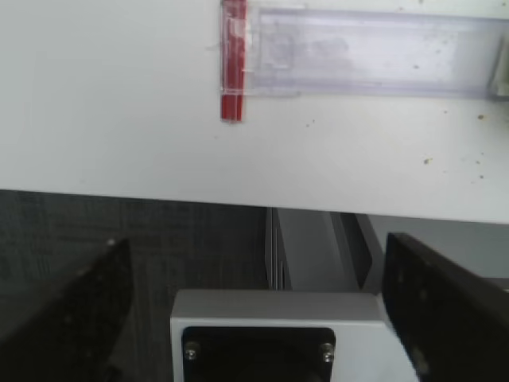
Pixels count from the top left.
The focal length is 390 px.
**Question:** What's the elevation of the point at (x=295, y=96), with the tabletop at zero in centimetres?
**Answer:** 0.0

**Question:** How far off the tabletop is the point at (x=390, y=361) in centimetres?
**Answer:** 2.4

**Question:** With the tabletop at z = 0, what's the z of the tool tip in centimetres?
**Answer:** 8.6

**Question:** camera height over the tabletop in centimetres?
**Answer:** 18.5

